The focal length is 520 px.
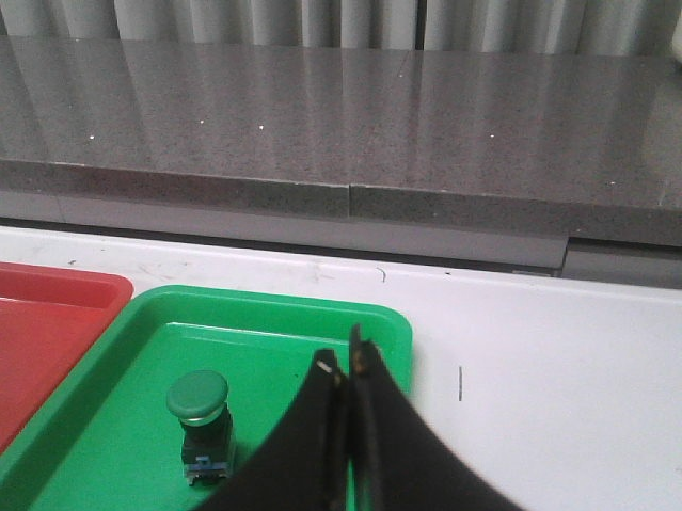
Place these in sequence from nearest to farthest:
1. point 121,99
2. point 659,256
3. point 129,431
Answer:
point 129,431
point 659,256
point 121,99

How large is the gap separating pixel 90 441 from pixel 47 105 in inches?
22.58

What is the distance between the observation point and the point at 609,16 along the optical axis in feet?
3.285

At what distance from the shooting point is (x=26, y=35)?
1238mm

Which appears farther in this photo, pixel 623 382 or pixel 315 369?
pixel 623 382

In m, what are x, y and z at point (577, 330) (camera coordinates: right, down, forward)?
(0.219, 0.069, 0.493)

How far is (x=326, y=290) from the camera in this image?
547 mm

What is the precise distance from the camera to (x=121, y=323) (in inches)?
17.95

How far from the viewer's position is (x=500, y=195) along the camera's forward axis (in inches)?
20.41

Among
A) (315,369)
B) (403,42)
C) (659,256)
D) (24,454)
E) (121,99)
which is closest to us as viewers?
(315,369)

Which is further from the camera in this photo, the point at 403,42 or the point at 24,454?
the point at 403,42

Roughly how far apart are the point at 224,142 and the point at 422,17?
2.025 feet

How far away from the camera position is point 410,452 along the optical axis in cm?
7.4

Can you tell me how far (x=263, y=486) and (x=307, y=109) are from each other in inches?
28.57

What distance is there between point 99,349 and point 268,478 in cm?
40.8

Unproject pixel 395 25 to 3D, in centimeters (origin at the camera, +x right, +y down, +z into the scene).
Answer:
(11.0, -46.6, 105.8)

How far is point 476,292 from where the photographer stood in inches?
21.30

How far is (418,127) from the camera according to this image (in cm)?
68.4

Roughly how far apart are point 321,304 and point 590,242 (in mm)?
282

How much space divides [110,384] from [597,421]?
1.252 feet

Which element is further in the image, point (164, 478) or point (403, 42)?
point (403, 42)

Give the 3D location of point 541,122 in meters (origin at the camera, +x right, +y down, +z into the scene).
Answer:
(0.265, -0.177, 0.697)

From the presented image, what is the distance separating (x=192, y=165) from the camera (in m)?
0.583
